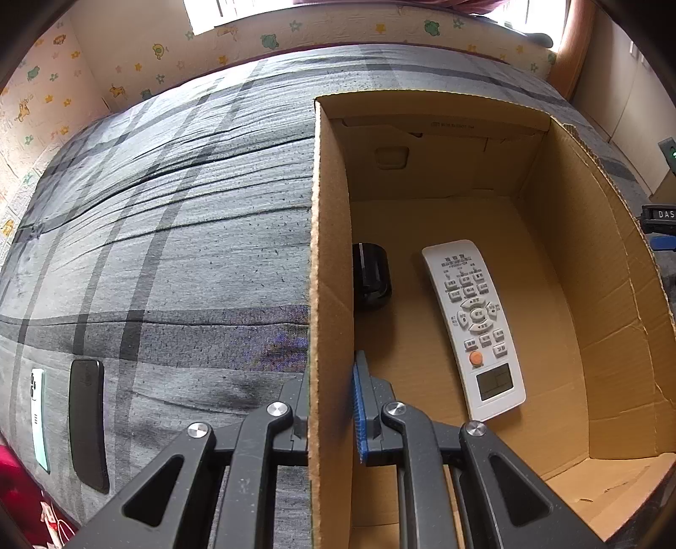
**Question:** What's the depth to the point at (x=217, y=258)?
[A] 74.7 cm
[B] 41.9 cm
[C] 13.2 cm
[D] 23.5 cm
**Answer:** D

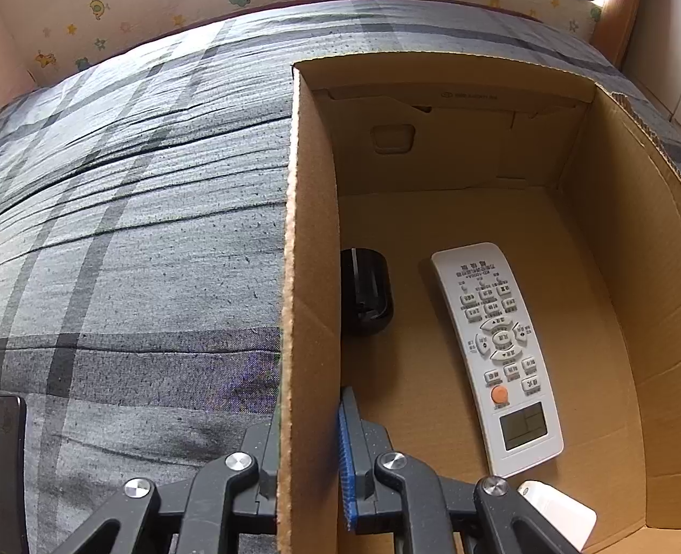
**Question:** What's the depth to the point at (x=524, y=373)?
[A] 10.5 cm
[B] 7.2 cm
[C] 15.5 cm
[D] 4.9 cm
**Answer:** C

